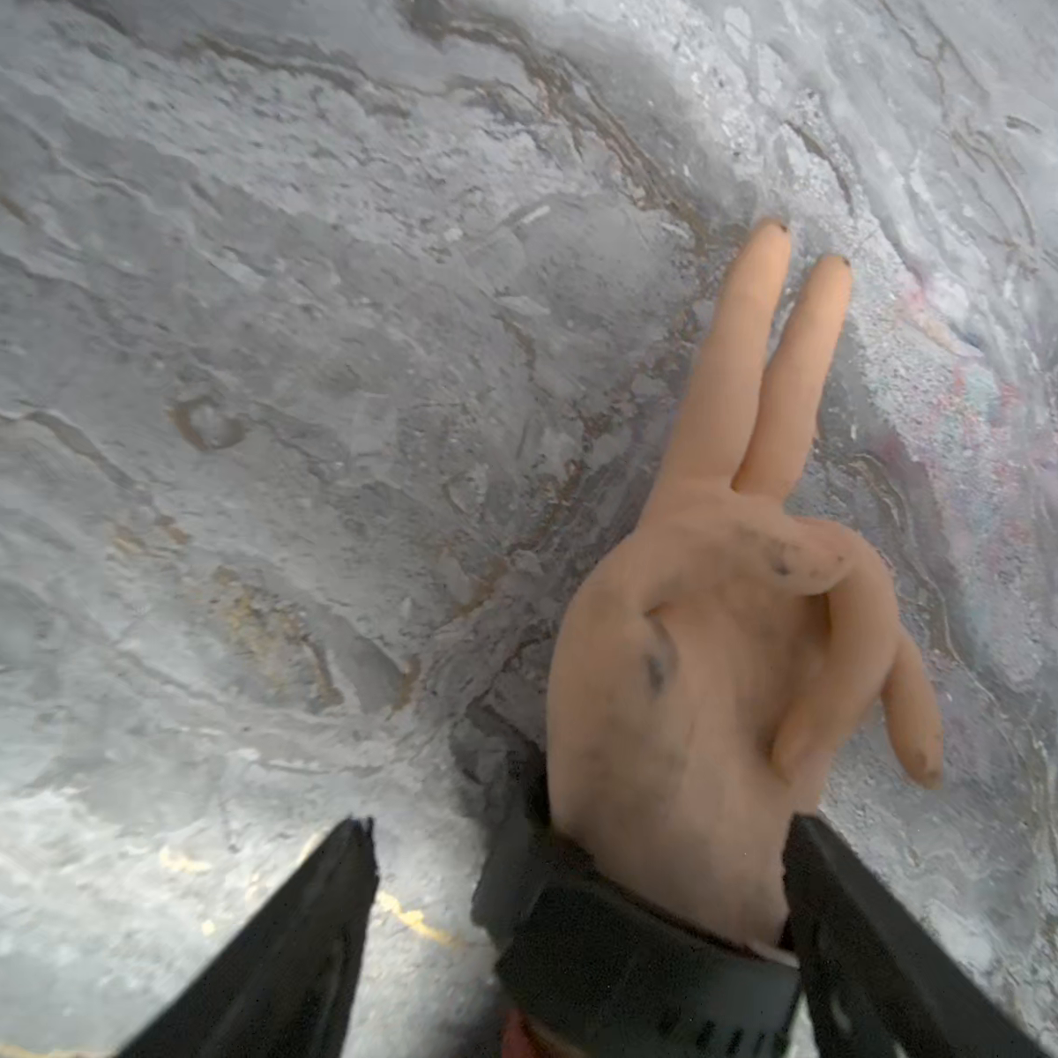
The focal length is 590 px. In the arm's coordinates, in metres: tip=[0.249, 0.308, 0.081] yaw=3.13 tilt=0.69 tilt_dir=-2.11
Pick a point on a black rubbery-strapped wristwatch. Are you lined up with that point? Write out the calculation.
Black rubbery-strapped wristwatch: at (632, 986)
Spot straight below the gripper: (487, 748)
Error right in the picture ≈ 0.015 m
Error up in the picture ≈ -0.030 m
Picture right, in the arm's axes = (cos(yaw), sin(yaw)) = (cos(3.13), sin(3.13)) = (-1.000, 0.012)
Picture up, in the arm's axes = (-sin(yaw), cos(yaw)) = (-0.012, -1.000)
Move = error right × picture right + error up × picture up = 0.015 × (-1.000, 0.012) + (-0.030) × (-0.012, -1.000) = (-0.015, 0.030) m
Target = tip + move = (0.249, 0.308) + (-0.015, 0.030) = (0.234, 0.338) m
Length of the move = √((-0.015)² + 0.030²) = 0.034 m
Lined up (within 0.02 m)? 0.034 ≥ 0.02, so no
